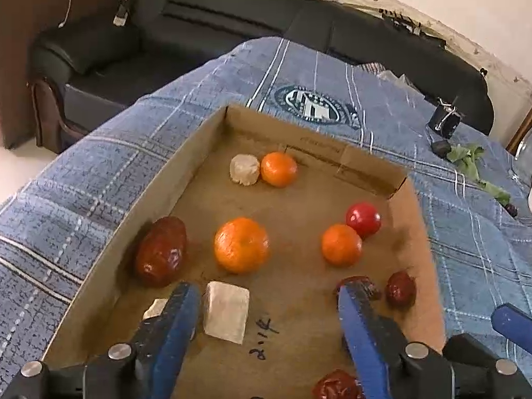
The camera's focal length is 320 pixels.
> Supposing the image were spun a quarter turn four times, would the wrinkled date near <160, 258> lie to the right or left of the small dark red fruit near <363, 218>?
left
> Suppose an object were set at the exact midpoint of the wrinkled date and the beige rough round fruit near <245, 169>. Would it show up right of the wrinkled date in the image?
yes
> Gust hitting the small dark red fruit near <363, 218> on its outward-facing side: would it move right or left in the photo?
left
